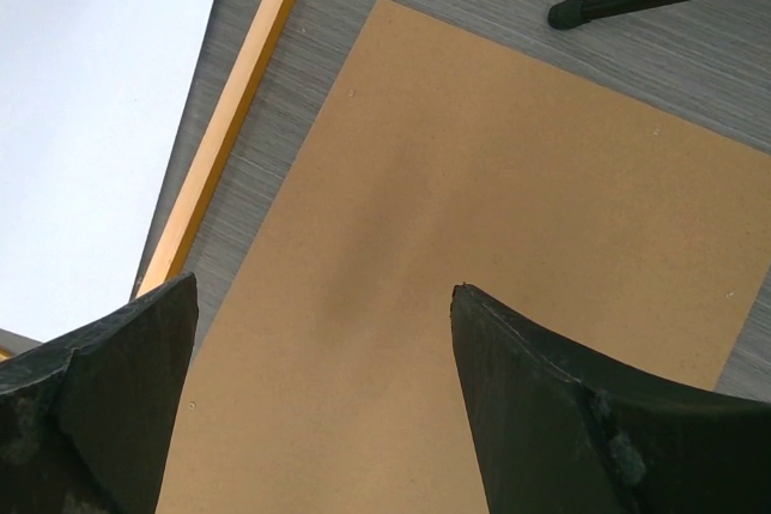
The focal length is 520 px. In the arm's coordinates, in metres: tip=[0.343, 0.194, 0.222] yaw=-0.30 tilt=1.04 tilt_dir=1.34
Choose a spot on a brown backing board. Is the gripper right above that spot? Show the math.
Brown backing board: pixel (486, 174)
Going straight down, the gripper lands at: (363, 304)
Error right in the picture ≈ 0.084 m
Error up in the picture ≈ 0.086 m
Picture right, in the arm's axes = (cos(yaw), sin(yaw)) = (cos(-0.30), sin(-0.30)) = (0.955, -0.296)
Picture up, in the arm's axes = (-sin(yaw), cos(yaw)) = (0.296, 0.955)
Move = error right × picture right + error up × picture up = 0.084 × (0.955, -0.296) + 0.086 × (0.296, 0.955) = (0.106, 0.057) m
New position = tip + move = (0.343, 0.194) + (0.106, 0.057) = (0.449, 0.251) m
Length of the move = √(0.106² + 0.057²) = 0.120 m
Lined up (within 0.02 m)? 0.120 ≥ 0.02, so no
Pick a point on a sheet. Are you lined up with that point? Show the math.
Sheet: pixel (11, 50)
Going straight down, the gripper lands at: (363, 304)
Error right in the picture ≈ -0.277 m
Error up in the picture ≈ 0.200 m
Picture right, in the arm's axes = (cos(yaw), sin(yaw)) = (cos(-0.30), sin(-0.30)) = (0.955, -0.296)
Picture up, in the arm's axes = (-sin(yaw), cos(yaw)) = (0.296, 0.955)
Move = error right × picture right + error up × picture up = -0.277 × (0.955, -0.296) + 0.200 × (0.296, 0.955) = (-0.205, 0.273) m
New position = tip + move = (0.343, 0.194) + (-0.205, 0.273) = (0.138, 0.467) m
Length of the move = √((-0.205)² + 0.273²) = 0.341 m
Lined up (within 0.02 m)? 0.341 ≥ 0.02, so no
